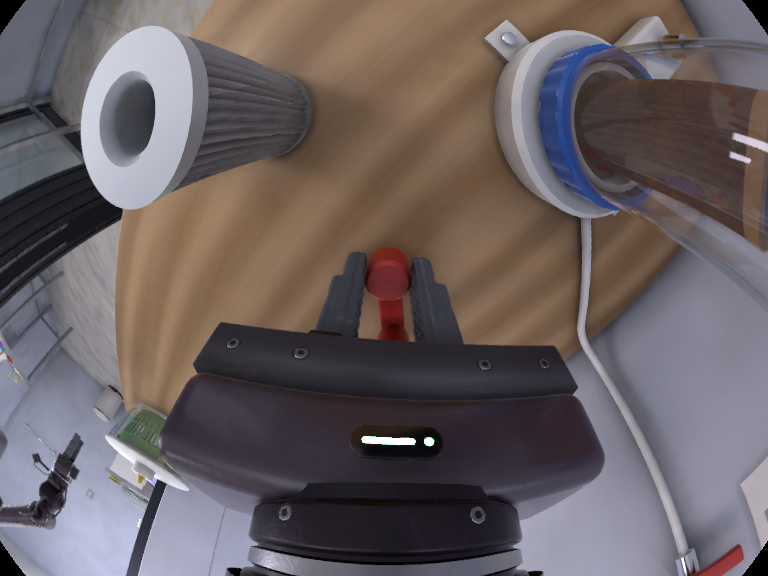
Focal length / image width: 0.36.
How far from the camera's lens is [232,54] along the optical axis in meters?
0.061

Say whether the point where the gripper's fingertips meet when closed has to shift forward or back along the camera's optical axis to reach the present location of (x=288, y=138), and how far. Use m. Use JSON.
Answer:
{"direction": "back", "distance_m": 0.036}

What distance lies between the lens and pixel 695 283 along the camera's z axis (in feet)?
0.487

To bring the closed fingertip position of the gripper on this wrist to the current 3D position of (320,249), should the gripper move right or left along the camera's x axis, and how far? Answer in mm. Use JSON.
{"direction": "left", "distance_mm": 47}

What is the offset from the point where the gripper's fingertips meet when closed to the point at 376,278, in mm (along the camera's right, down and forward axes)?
(-6, 6, -15)

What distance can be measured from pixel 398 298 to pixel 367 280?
21 millimetres

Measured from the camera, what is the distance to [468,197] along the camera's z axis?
0.169m

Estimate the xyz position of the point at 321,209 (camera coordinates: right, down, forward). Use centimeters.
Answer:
(-4.1, -5.2, 17.5)

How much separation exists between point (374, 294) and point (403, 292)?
0.016m

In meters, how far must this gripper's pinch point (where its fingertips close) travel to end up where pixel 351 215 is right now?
0.046

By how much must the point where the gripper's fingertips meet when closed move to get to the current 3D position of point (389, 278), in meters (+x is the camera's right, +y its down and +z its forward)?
(0.000, 0.006, -0.015)

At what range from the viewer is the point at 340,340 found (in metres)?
0.076

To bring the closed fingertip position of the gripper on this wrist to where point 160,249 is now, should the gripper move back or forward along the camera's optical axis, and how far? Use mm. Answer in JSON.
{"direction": "forward", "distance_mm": 25}

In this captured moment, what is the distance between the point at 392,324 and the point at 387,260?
51 millimetres

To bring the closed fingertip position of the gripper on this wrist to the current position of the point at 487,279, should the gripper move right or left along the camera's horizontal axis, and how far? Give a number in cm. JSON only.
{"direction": "right", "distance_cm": 7.6}

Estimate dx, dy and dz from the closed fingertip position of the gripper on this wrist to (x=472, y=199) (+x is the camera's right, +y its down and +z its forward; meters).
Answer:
(0.056, -0.047, 0.006)

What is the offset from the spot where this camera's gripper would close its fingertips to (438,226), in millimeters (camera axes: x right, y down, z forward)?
(34, -30, 17)

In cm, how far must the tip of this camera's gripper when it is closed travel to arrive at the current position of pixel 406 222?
3.8

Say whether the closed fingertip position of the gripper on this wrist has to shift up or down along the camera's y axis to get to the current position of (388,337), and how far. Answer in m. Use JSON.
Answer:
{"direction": "down", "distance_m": 0.041}

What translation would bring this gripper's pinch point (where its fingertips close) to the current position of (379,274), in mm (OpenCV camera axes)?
(-5, 4, -16)
